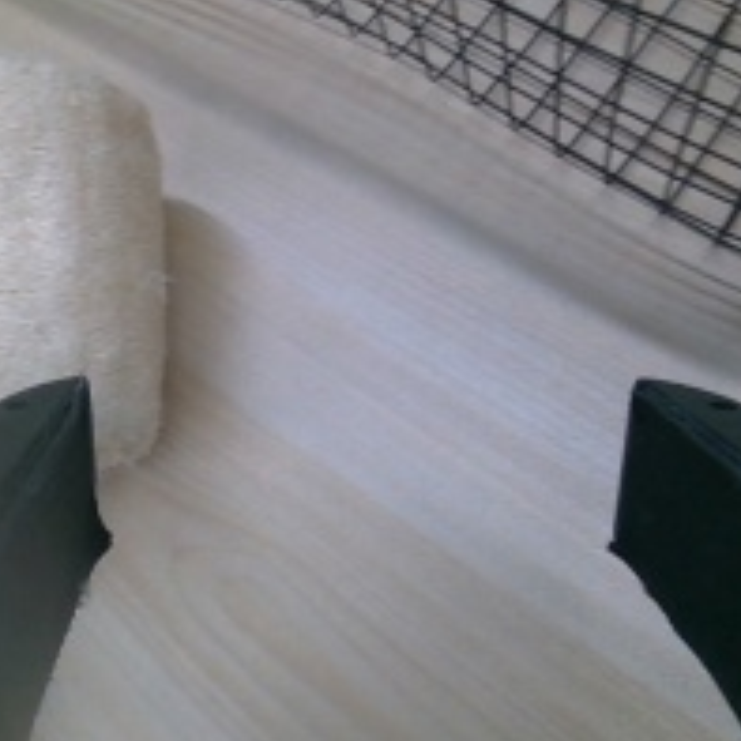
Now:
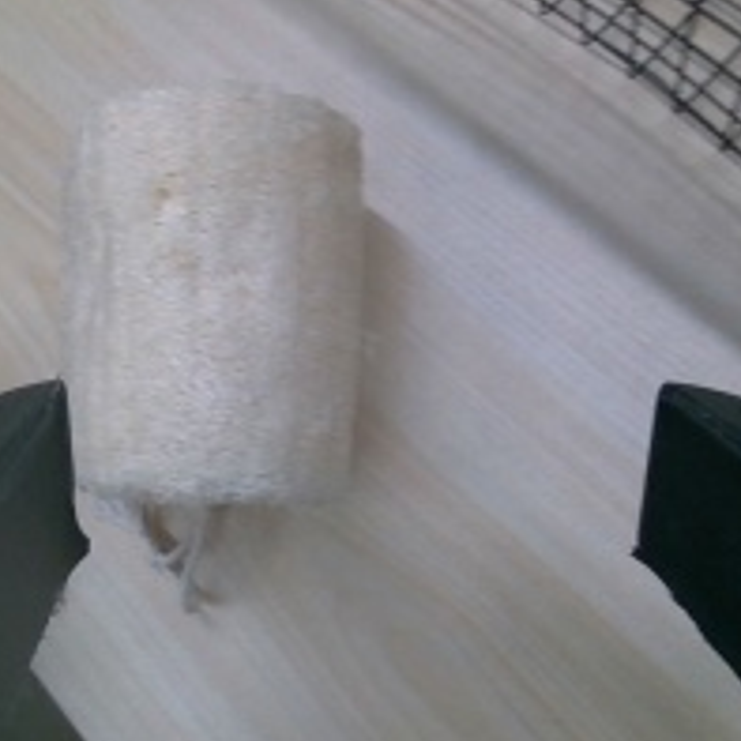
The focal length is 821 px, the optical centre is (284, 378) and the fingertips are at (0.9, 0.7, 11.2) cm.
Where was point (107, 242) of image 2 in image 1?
out of view
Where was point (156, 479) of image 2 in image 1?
out of view
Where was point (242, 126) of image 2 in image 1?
[21, 92]
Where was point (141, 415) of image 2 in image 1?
out of view
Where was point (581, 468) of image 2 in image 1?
[385, 397]
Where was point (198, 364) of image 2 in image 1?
out of view
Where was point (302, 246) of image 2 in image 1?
[84, 195]
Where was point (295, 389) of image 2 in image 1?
[80, 317]
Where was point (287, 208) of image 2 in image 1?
[67, 161]
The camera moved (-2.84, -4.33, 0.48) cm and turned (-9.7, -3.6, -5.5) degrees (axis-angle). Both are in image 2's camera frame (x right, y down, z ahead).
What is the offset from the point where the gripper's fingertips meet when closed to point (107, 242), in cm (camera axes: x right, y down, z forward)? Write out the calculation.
Match in image 1: out of view, so can't triangulate
Estimated depth ≈ 15.4 cm
Right of the camera = (x − centre x) × depth / focal length = (107 − 284) × 15.4 / 821 = -3.3 cm
Down from the camera = (y − centre y) × depth / focal length = (242 − 378) × 15.4 / 821 = -2.6 cm
Offset = (right, down, depth) − fingertips = (-3.3, -2.6, 15.4) − (0.9, 0.7, 11.2) = (-4.2, -3.3, 4.2) cm
Between the fingers? no
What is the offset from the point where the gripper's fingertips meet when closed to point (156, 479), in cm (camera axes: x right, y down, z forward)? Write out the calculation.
Match in image 1: out of view, so can't triangulate
Estimated depth ≈ 14.9 cm
Right of the camera = (x − centre x) × depth / focal length = (156 − 284) × 14.9 / 821 = -2.3 cm
Down from the camera = (y − centre y) × depth / focal length = (479 − 378) × 14.9 / 821 = 1.8 cm
Offset = (right, down, depth) − fingertips = (-2.3, 1.8, 14.9) − (0.9, 0.7, 11.2) = (-3.2, 1.1, 3.7) cm
Between the fingers? no
